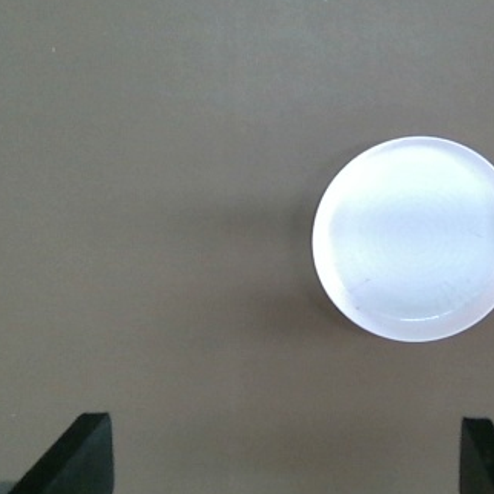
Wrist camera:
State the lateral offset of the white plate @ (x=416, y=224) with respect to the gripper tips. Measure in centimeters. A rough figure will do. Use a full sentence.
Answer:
The lateral shift required before the jaws line up with the white plate @ (x=416, y=224) is 9 centimeters right.
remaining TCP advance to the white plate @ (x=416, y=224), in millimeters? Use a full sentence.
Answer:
Along the tool axis, the white plate @ (x=416, y=224) sits beyond the tool tip by 376 millimeters.
